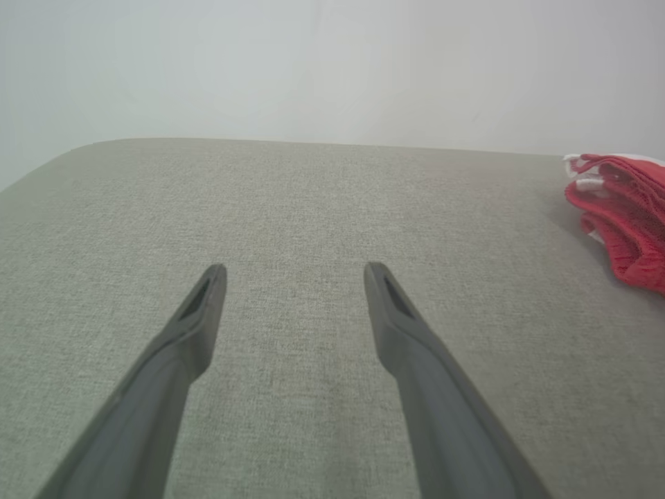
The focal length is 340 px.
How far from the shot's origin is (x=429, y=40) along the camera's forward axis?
1.783 feet

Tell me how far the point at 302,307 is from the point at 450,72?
0.526 meters

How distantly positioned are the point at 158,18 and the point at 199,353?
0.627 meters

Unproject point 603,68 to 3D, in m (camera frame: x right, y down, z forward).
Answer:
(0.428, -0.286, 0.571)

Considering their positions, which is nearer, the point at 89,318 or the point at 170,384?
the point at 170,384

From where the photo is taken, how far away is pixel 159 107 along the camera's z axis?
0.581 meters

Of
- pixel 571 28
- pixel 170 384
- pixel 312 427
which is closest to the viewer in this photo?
pixel 170 384

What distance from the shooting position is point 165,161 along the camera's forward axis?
362 mm

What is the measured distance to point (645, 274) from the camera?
226 millimetres

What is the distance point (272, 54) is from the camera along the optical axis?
0.545 meters

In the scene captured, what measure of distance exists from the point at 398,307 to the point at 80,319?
0.644ft

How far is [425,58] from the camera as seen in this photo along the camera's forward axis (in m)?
0.557

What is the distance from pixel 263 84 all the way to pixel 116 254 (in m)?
0.441

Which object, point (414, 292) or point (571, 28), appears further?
point (571, 28)

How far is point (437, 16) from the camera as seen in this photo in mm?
526

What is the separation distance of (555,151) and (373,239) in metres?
0.557

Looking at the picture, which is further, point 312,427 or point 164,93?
point 164,93

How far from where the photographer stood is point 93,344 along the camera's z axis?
175 mm

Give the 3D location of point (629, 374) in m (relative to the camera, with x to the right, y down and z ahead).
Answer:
(0.161, 0.068, 0.192)

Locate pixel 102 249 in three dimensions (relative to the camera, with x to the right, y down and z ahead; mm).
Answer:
(-172, 0, 234)

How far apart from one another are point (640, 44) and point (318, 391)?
2.379 ft

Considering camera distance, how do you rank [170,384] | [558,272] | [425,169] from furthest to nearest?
[425,169] > [558,272] > [170,384]

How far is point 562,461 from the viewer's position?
0.518ft
